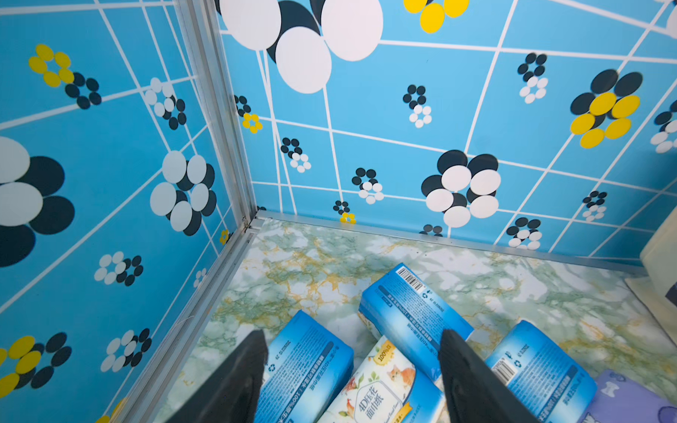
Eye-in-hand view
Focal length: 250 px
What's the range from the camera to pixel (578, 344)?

approximately 0.383 m

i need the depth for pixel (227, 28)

approximately 0.394 m

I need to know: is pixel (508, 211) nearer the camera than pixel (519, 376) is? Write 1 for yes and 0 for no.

0

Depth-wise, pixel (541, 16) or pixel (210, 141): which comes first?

pixel (541, 16)

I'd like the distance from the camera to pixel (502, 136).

approximately 0.428 m

